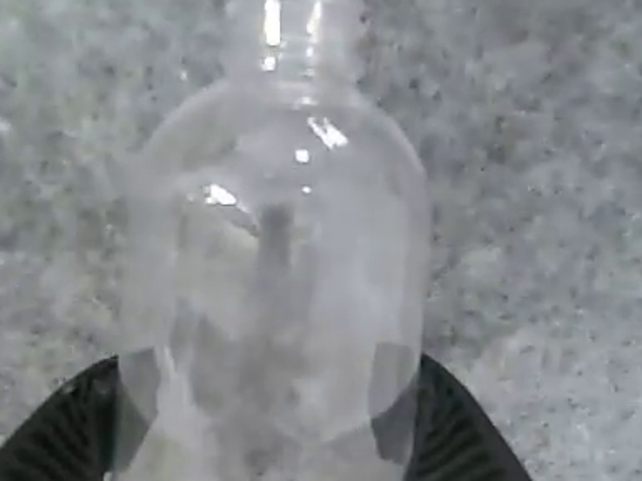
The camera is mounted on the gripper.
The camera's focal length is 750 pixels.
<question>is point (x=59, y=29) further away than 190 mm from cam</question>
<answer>no</answer>
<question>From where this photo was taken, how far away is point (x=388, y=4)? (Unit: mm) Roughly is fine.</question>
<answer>127 mm</answer>
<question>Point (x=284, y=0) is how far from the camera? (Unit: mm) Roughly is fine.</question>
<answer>119 mm</answer>
